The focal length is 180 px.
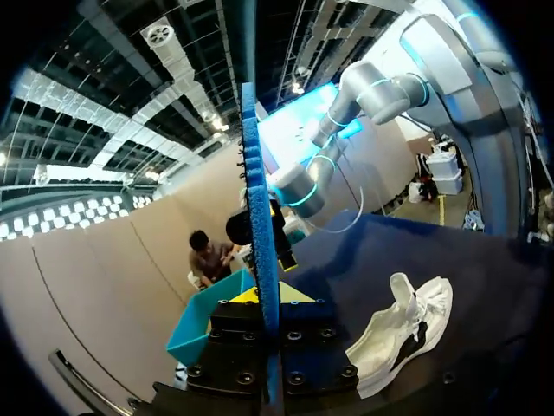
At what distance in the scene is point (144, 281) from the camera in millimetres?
1666

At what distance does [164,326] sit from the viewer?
5.046ft

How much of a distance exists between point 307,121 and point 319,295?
1773mm

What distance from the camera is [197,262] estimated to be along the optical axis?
6.411 ft

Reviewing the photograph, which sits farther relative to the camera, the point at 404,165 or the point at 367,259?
the point at 404,165

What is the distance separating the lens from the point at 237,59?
3917 millimetres

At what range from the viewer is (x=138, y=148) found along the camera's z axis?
15.034 ft

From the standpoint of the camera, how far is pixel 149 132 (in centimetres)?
407.0

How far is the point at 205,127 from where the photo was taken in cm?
610.1

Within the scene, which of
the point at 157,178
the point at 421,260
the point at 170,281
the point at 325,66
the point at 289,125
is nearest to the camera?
the point at 421,260

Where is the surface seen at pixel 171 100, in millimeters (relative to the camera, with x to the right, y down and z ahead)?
(-2819, -3037, 3719)

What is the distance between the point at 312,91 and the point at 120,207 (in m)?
7.064

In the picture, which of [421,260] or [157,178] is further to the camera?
[157,178]

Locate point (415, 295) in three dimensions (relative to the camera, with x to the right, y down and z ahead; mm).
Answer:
(186, 110, 173)

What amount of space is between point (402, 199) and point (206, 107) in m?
5.862

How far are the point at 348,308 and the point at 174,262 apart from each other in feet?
7.987

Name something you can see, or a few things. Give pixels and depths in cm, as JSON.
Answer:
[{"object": "shoe", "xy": [402, 333], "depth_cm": 17.1}, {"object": "insole", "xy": [260, 209], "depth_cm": 6.8}]

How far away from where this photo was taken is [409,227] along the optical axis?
536 mm
